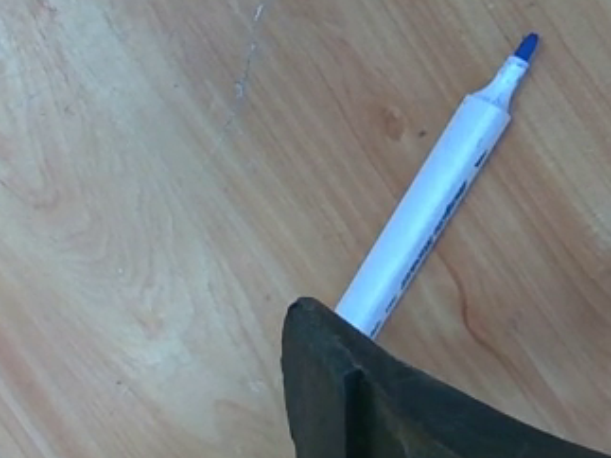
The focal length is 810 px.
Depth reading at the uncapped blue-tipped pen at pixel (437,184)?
The camera's distance to the uncapped blue-tipped pen at pixel (437,184) comes out to 222 millimetres.
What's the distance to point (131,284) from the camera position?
The range from the camera to point (131,284) is 239 millimetres.
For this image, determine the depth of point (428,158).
Point (428,158) sits 229 millimetres from the camera.
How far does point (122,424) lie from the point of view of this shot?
The range from the camera to point (122,424) is 246 millimetres.
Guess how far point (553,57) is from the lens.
From where the picture was taken, point (553,57) is about 225 millimetres away.
